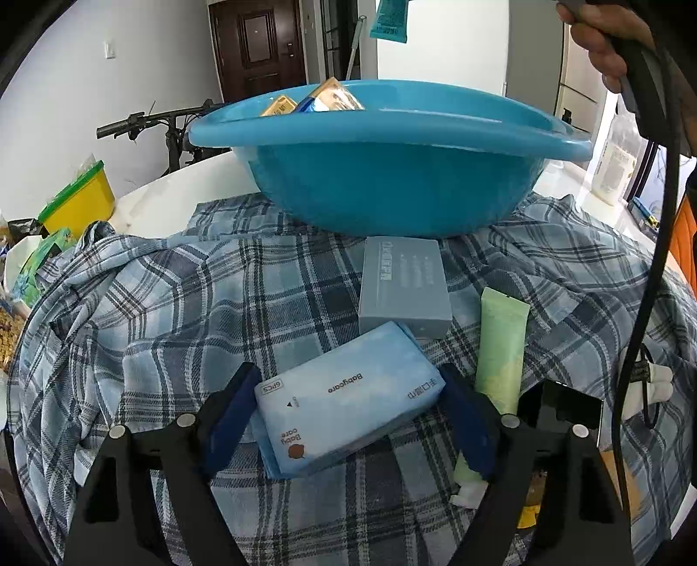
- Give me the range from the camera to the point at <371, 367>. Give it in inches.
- From the viewpoint of this photo, the point at <371, 367> is 4.3 inches away.
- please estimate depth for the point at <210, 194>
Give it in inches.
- Seen from the camera, the point at <210, 194> lies at a depth of 10.6 inches.
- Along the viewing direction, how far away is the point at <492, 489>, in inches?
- Relative to the camera, the point at <492, 489> sits at a depth of 1.8 inches.
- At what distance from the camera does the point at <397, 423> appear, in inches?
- Seen from the camera, the point at <397, 423> lies at a depth of 4.0 inches.
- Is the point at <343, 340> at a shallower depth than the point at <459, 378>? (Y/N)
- N.
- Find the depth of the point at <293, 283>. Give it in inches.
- The distance between the camera and the point at <293, 283> comes out to 6.7 inches.
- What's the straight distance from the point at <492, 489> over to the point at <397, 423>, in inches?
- The real-world distance between the point at <492, 489> and the point at <397, 423> is approximately 2.3 inches.
